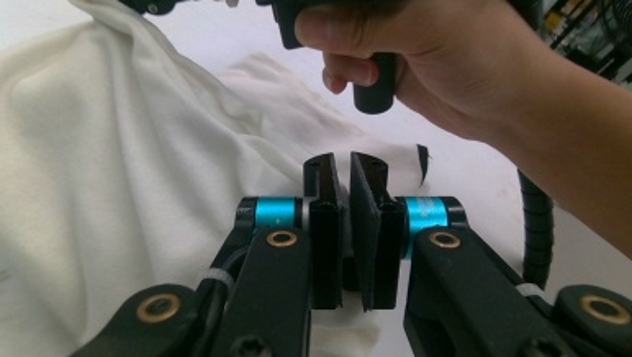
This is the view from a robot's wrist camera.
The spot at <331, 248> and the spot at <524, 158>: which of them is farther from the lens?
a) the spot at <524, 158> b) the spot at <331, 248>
a
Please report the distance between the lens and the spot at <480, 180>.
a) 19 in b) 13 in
b
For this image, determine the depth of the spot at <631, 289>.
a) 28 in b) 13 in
b
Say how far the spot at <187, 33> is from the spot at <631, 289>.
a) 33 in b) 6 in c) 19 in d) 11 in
c
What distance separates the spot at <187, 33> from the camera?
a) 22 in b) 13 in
b
